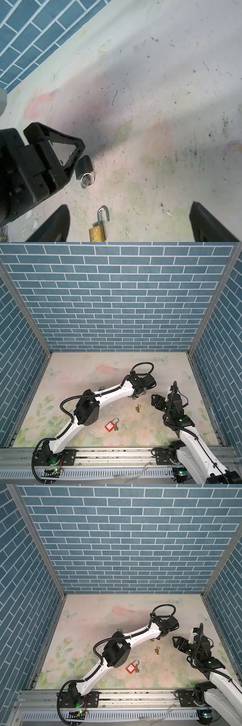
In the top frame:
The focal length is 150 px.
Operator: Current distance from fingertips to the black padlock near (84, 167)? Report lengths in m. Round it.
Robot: Looks like 0.17 m.
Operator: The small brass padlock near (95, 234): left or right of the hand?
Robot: I'm going with left.
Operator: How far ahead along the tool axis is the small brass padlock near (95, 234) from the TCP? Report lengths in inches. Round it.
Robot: Around 2 in forward.
